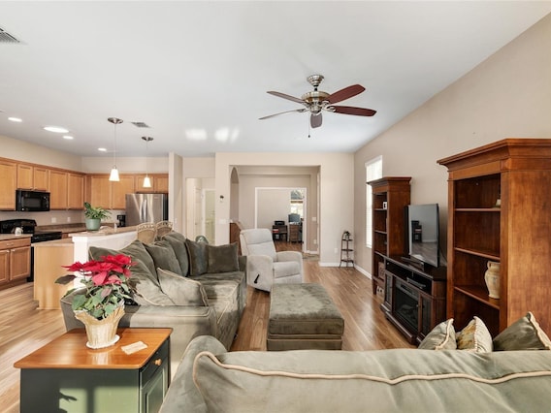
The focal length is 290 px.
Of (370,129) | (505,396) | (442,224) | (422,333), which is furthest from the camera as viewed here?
(370,129)

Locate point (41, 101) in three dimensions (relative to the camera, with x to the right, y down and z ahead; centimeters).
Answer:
(-295, -132, 362)

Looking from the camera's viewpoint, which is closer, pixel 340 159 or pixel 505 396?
pixel 505 396

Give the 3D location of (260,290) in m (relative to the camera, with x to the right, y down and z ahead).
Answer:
(-0.25, 1.39, 4.71)

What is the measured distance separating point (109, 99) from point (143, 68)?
3.66 ft

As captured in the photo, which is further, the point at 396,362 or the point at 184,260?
the point at 184,260

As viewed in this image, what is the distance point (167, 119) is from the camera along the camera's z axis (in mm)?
4350

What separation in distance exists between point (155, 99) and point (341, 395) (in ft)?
12.4

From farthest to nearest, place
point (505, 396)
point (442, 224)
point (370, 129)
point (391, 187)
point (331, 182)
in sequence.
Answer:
point (331, 182), point (370, 129), point (391, 187), point (442, 224), point (505, 396)

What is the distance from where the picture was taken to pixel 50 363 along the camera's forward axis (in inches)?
55.6

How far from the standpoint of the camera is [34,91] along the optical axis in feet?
11.0

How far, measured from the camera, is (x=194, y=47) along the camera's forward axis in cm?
239

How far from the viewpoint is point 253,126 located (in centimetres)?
463

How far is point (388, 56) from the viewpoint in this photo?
98.7 inches

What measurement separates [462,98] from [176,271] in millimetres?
3517

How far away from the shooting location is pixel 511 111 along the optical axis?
2.29m

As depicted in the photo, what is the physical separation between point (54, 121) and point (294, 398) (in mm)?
5407

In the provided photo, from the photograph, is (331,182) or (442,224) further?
(331,182)

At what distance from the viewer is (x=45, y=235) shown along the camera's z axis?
541cm

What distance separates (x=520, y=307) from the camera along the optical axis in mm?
1820

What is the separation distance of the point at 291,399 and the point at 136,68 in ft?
10.1

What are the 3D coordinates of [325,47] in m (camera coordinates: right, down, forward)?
(0.42, -1.32, 2.36)

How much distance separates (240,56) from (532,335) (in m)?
2.66
